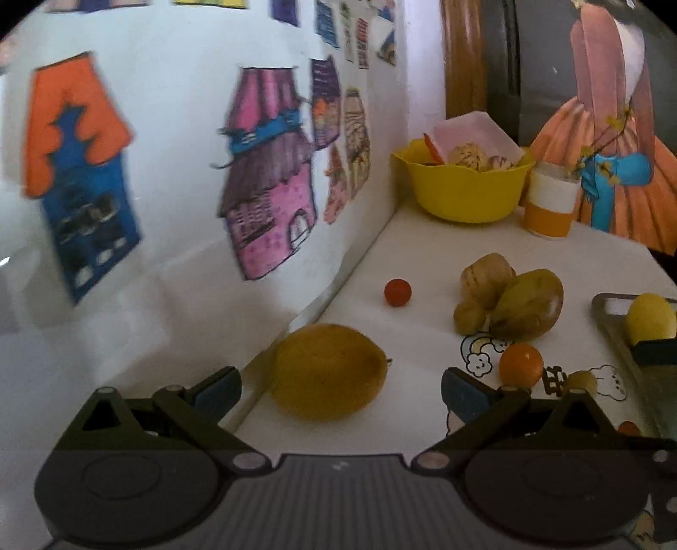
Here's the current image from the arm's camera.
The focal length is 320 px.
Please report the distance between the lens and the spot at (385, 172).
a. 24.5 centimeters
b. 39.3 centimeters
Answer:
b.
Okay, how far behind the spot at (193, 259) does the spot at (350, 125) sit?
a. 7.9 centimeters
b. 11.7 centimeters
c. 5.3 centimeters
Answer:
b.
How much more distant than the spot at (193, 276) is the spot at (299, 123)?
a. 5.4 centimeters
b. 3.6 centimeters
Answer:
b.
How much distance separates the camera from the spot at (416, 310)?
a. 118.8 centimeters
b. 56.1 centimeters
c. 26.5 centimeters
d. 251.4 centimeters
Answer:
c.
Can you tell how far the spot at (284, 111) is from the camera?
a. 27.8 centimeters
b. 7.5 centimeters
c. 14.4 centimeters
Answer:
c.
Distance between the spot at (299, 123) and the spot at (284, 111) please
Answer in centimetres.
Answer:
1.7 centimeters
